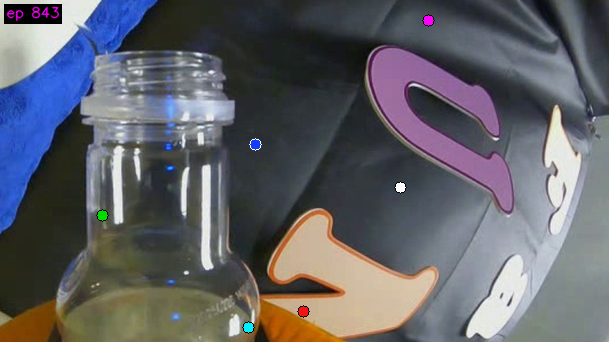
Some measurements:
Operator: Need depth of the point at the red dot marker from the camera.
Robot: 474 mm
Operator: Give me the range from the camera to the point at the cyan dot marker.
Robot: 97 mm
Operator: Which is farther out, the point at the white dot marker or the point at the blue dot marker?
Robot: the point at the white dot marker
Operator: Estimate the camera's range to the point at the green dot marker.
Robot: 81 mm
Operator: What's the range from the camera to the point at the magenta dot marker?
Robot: 532 mm
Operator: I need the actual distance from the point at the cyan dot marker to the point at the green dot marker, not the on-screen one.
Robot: 60 mm
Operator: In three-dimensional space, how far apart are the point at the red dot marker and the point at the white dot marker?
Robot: 256 mm
